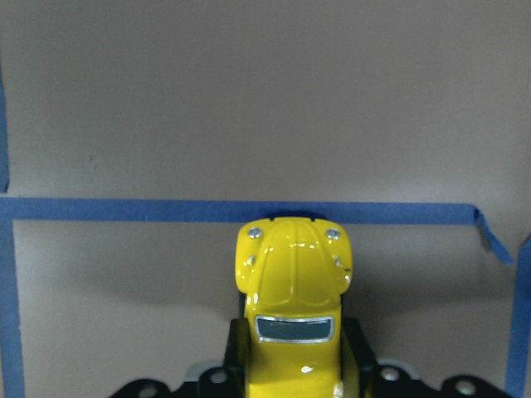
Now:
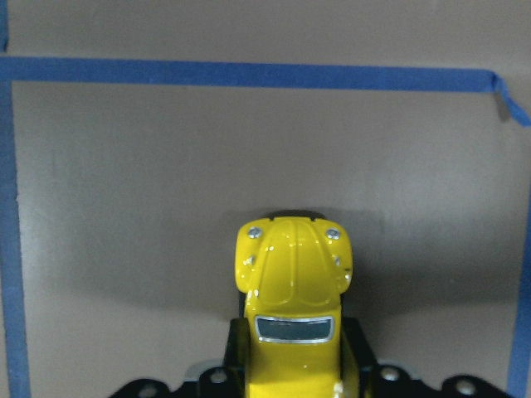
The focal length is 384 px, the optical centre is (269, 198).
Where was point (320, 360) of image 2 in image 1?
moved
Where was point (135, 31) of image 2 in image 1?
[131, 173]
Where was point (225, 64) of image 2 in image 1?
[217, 203]
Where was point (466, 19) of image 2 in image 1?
[450, 157]
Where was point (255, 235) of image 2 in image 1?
moved
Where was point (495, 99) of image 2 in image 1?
[478, 231]
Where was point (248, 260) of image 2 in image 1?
moved
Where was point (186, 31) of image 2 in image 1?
[180, 172]
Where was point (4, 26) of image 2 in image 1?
[5, 170]
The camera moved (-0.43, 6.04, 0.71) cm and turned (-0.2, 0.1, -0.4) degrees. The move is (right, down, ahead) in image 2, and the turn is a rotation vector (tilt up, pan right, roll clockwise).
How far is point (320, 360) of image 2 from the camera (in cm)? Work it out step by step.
Same point in image 1: it moved, so can't triangulate
Depth ≈ 14.1 cm
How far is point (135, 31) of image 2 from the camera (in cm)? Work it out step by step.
Same point in image 1: (131, 173)
Lens distortion: small
With the camera's turn undone = (131, 173) rotated by (0.2, -0.1, 0.4) degrees = (130, 171)
Disparity in y = 171 - 31 = 140 px
Pixels from centre = 171 - 198 = -27 px
Depth = (focal length · move down - pixels from centre · move ahead) / disparity = (384 · 6.04 - (-27) · 0.71) / 140 = (2319.36 - (-19.17)) / 140 = 2338.53 / 140 = 16.7 cm
